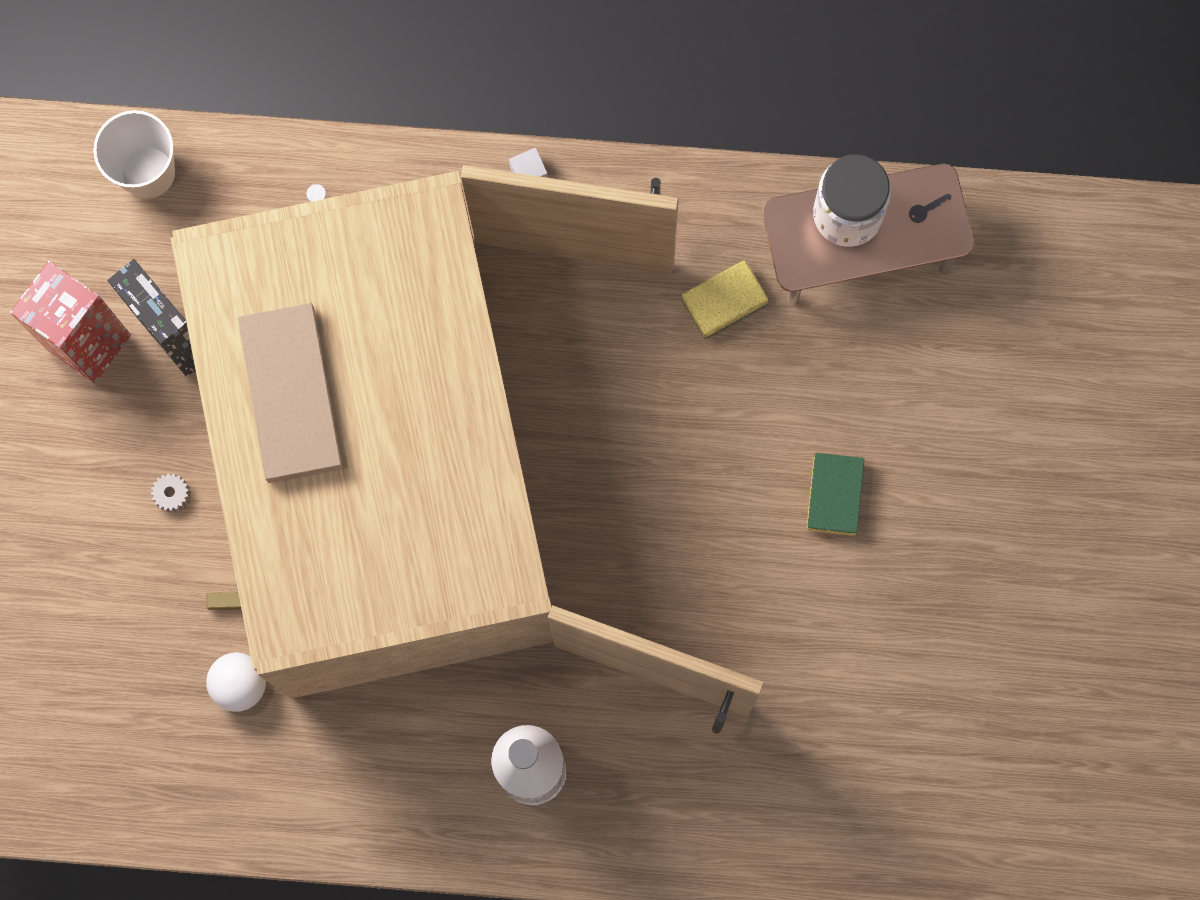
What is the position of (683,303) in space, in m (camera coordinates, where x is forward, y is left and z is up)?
(3.161, -0.098, 0.172)

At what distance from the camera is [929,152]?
396.9 centimetres

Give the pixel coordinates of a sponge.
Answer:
[835,494]

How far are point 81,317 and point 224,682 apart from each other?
1.433 ft

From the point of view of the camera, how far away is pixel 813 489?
309.6 centimetres

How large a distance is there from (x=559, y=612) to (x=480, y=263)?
0.54 meters

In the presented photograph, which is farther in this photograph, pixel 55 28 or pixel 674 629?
pixel 55 28

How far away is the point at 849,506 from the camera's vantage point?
121.72 inches

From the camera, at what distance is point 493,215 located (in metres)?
3.04

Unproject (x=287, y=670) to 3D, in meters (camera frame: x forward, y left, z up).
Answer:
(2.825, 0.327, -0.231)

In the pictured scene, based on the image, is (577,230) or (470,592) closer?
(470,592)

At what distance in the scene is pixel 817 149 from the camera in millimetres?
3972

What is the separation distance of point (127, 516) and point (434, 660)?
40.9 cm

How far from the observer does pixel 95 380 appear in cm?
314.6

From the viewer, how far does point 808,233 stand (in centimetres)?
307.3

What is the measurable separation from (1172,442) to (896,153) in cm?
97.2

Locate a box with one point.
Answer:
(290, 393)

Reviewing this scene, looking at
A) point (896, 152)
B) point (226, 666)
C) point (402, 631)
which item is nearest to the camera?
point (402, 631)

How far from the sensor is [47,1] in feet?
13.21
